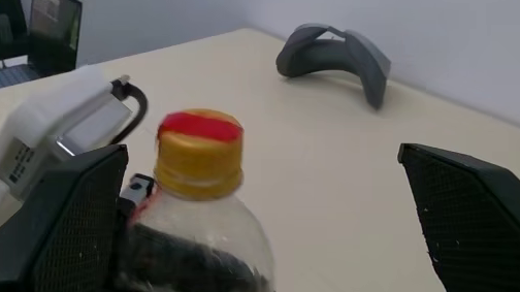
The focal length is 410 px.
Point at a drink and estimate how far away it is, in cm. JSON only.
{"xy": [191, 277], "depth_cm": 13.5}
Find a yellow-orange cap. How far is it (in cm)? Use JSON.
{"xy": [197, 150], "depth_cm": 12.4}
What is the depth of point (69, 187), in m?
0.072
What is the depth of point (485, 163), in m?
0.080
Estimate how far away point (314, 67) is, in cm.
61.6
